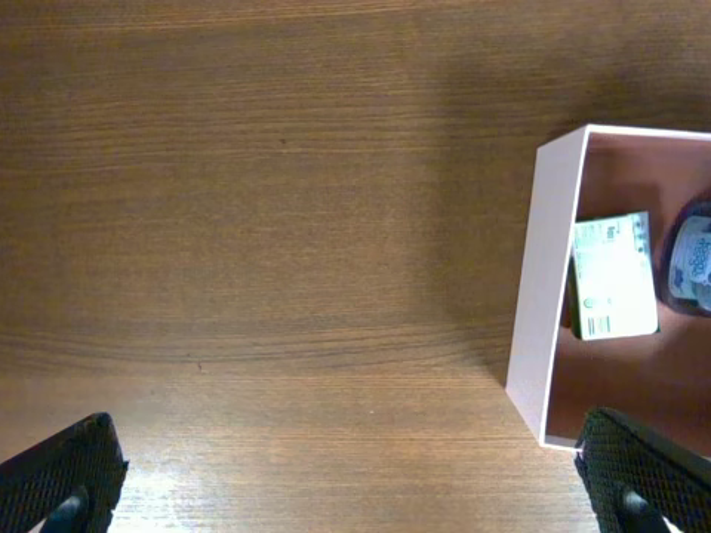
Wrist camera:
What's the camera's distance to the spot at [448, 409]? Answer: The camera is 384 millimetres from the spot at [448, 409].
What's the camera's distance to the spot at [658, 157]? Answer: The camera is 341 millimetres from the spot at [658, 157].
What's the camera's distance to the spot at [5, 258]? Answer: The camera is 408 millimetres from the spot at [5, 258].
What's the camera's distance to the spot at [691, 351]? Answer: The camera is 359 millimetres from the spot at [691, 351].
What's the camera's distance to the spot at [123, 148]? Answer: The camera is 389 millimetres from the spot at [123, 148].
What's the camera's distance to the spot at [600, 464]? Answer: The camera is 88 millimetres from the spot at [600, 464].
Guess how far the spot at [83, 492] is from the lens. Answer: Estimated at 83 millimetres.
